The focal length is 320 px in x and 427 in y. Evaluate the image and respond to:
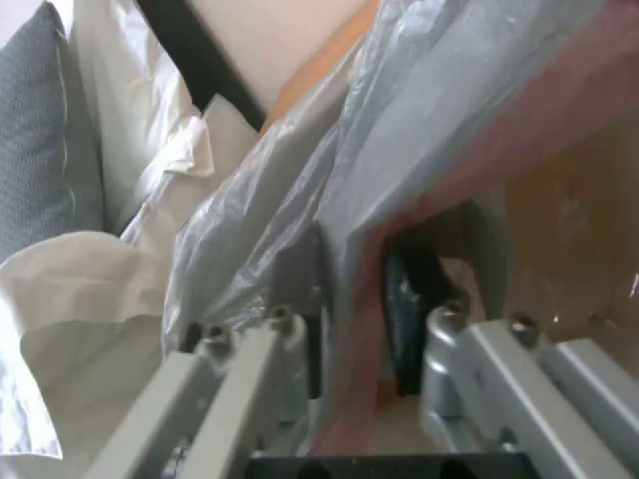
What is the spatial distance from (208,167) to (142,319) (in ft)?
0.87

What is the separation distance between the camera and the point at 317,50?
66.4 cm

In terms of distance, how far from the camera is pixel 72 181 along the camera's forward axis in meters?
0.54

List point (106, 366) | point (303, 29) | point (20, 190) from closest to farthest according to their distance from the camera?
point (106, 366) → point (20, 190) → point (303, 29)

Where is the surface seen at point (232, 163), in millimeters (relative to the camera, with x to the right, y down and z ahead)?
(-182, -115, 666)

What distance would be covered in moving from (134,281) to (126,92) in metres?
0.35

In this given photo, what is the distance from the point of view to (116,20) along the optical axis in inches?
23.71

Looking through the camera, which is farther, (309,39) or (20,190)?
(309,39)

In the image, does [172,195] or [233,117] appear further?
[233,117]

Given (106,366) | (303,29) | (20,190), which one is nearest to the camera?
(106,366)

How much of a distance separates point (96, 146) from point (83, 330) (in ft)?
1.25

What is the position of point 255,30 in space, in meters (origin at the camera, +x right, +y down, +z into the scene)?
(-0.137, -0.326, 0.676)

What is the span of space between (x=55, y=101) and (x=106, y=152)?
0.10m

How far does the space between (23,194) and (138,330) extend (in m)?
0.29

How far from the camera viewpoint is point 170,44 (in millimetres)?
668

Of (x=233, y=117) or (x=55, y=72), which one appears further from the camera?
(x=233, y=117)

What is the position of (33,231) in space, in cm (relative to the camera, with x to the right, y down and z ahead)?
(-44.9, -0.7, 50.1)

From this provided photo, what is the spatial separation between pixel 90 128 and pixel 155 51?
0.16 meters

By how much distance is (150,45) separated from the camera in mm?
621

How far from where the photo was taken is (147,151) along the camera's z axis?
624mm

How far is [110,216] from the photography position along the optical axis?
2.047ft

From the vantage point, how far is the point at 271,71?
28.47 inches

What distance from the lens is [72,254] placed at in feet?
1.23
